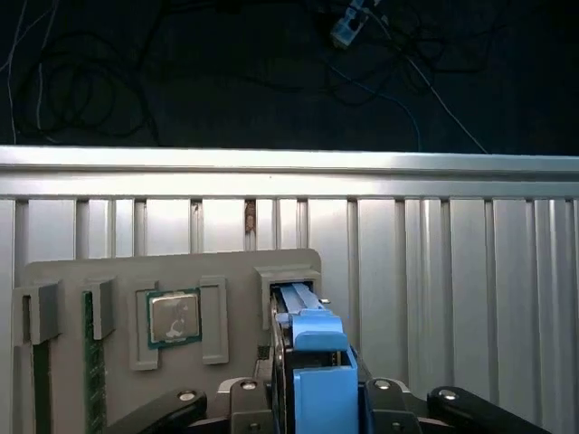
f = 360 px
1. From this view, does the processor chip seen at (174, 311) appear narrower than 20 millimetres?
(A) No (B) Yes
(A)
2. To be centred horizontally in the shot, must the processor chip move to the right or to the left?
(A) left (B) right
(B)
3. The grey parts holder seen at (226, 282) needs to end up where the processor chip seen at (174, 311) is; how far left/right, up/down and forward/back should it go by the camera's axes?
(A) right: 34 millimetres, down: 18 millimetres and back: 11 millimetres (B) left: 34 millimetres, down: 18 millimetres and back: 11 millimetres
(B)
